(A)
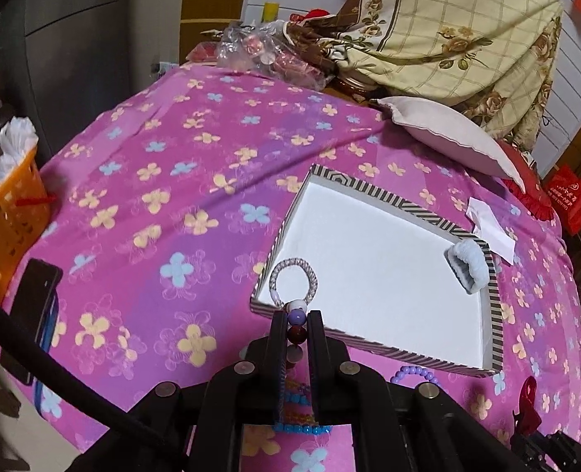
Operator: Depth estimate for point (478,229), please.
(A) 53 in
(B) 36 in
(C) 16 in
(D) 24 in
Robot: C
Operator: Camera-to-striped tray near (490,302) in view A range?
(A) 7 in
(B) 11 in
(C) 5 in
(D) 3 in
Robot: B
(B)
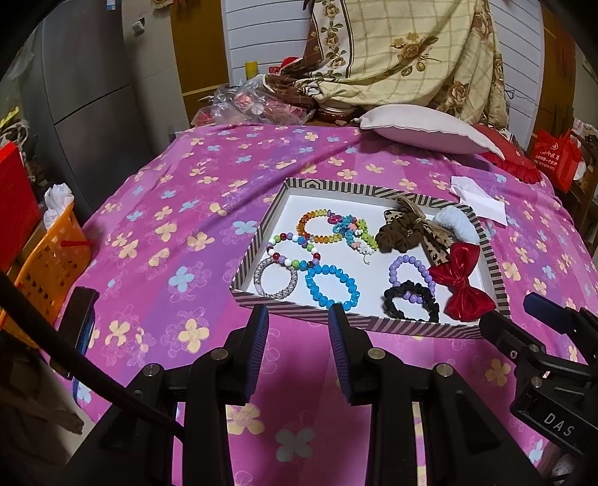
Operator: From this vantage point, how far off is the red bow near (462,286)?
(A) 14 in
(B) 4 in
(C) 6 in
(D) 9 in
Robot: D
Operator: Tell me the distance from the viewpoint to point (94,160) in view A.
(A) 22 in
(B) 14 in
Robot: B
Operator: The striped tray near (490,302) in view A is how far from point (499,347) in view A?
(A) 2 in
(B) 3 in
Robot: B
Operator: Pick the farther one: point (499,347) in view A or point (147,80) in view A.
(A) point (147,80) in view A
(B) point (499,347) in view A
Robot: A
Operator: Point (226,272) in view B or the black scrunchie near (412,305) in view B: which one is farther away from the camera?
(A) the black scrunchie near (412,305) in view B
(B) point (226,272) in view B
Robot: B
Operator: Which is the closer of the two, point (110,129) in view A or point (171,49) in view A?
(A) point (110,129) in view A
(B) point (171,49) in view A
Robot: A
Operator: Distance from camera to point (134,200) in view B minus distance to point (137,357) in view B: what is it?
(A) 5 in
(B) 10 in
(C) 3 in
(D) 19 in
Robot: B
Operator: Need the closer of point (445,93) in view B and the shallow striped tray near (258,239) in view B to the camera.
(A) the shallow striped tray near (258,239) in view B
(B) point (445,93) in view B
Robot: A
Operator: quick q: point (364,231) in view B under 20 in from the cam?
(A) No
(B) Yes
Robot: B
